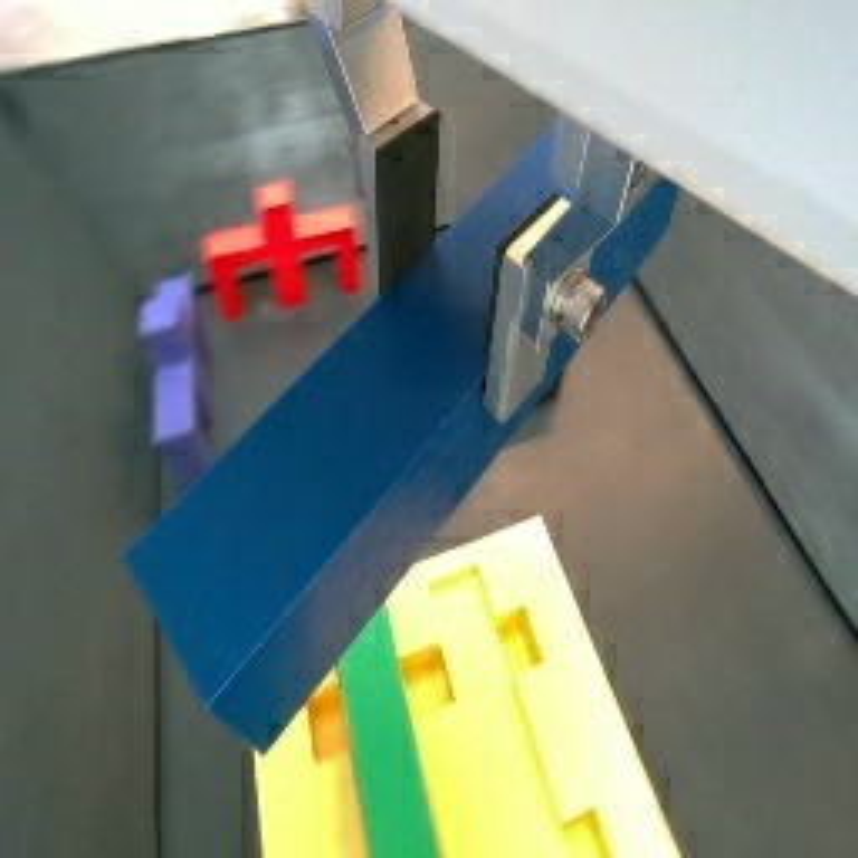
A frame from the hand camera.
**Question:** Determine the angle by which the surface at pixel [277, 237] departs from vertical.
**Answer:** around 1°

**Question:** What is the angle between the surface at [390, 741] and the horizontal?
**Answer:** around 0°

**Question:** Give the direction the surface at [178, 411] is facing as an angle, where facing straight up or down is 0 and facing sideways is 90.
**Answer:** around 1°

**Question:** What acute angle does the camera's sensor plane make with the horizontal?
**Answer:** around 38°

